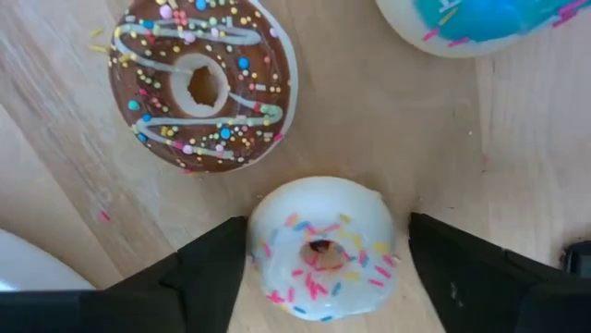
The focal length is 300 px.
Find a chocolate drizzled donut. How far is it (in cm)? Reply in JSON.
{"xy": [200, 83], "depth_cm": 8.2}
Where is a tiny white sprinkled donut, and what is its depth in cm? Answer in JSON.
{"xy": [321, 250], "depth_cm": 9.9}
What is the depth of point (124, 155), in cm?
10.1
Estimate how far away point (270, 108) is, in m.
0.075
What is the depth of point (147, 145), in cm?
8.0
